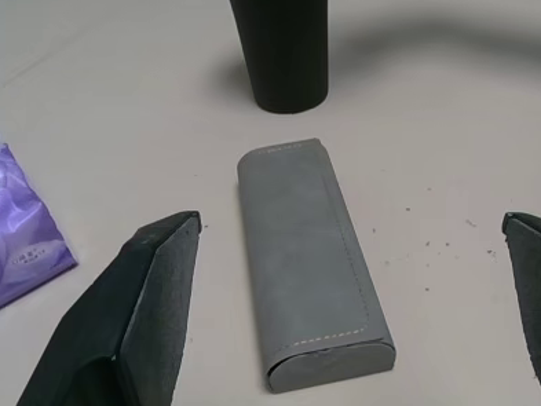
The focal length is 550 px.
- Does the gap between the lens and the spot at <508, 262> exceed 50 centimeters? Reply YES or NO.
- NO
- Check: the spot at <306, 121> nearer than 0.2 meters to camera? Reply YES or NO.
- NO
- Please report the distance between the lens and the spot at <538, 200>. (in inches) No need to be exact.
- roughly 12 inches
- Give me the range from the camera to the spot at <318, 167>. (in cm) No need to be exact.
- roughly 31 centimeters
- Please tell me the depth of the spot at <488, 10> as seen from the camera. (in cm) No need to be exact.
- roughly 49 centimeters
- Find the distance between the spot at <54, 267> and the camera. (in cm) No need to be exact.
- roughly 31 centimeters
